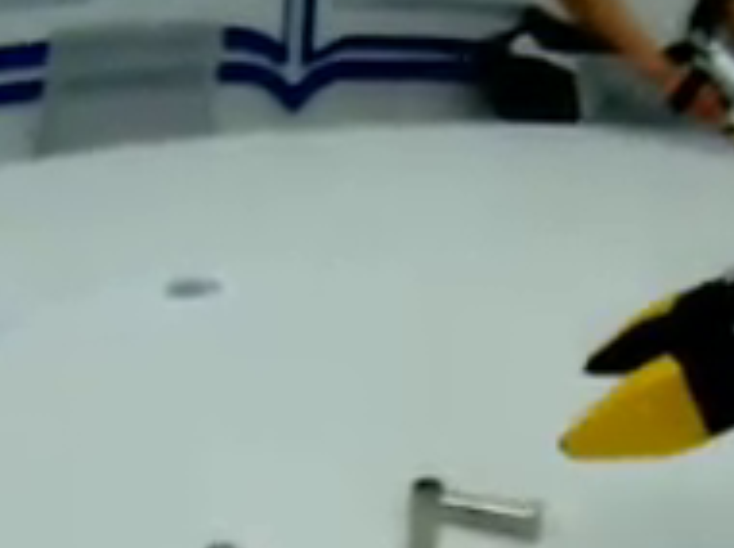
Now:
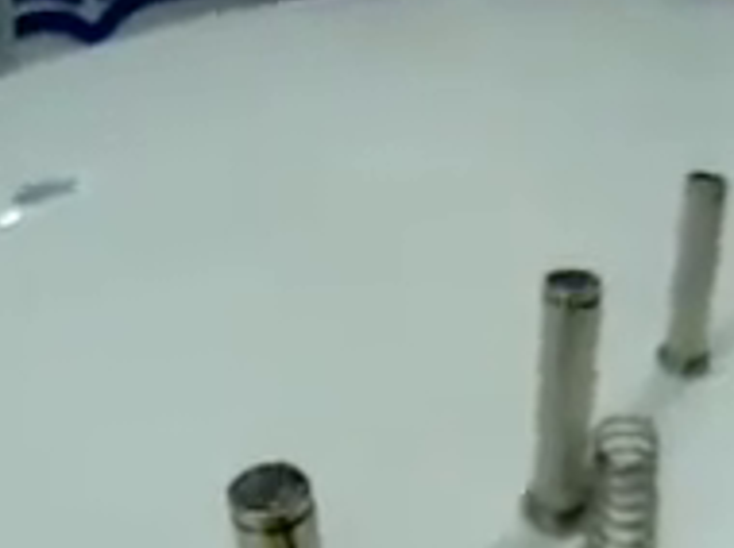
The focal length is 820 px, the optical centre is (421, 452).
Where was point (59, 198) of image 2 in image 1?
[215, 296]
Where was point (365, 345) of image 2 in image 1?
[361, 479]
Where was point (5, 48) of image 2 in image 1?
[207, 92]
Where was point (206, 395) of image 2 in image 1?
[251, 487]
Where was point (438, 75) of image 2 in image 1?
[537, 249]
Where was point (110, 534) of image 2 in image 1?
out of view
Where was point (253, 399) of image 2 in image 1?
[278, 497]
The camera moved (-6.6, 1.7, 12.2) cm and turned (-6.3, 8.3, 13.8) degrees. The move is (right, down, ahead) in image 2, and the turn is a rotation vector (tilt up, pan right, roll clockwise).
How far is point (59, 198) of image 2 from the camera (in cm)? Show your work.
Match in image 1: (215, 296)
Lens distortion: too large to triangulate
Depth by eye ≈ 39.4 cm
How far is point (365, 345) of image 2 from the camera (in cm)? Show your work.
Match in image 1: (361, 479)
Lens distortion: small
Corrected for the turn = (361, 479) rotated by (6.3, -8.3, -13.8) degrees = (238, 417)
Parallax in x = 238 − 365 = -127 px
Pixels from centre = 238 − 421 = -183 px
Depth = (focal length × move right − pixels from centre × move ahead) ÷ parallax = (820 × (-6.6) − (-183) × 12.2) ÷ (-127) = (-5412 − (-2232.6)) ÷ (-127) = -3179.4 ÷ (-127) = 25.0 cm
